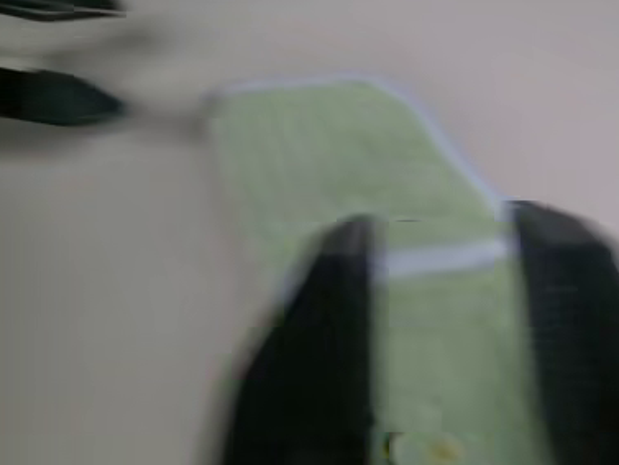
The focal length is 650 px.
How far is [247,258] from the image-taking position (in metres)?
0.26

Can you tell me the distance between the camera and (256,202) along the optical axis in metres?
0.29

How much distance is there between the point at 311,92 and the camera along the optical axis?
355 millimetres

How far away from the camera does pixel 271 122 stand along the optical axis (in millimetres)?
335

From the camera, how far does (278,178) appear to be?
29.9cm

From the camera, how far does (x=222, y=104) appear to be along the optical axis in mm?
350

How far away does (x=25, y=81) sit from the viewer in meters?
0.33

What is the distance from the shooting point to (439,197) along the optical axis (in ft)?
0.92
